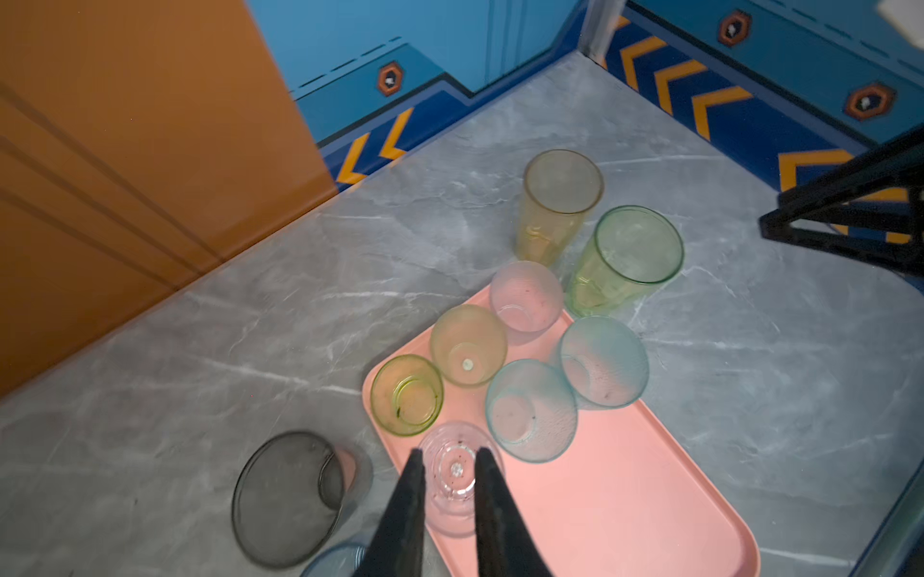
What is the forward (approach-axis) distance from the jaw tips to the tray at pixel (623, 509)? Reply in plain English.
Around 14.3 centimetres forward.
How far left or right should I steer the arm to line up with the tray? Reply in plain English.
Probably 18.3 centimetres right.
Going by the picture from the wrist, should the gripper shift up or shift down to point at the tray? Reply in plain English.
Down from the camera's view.
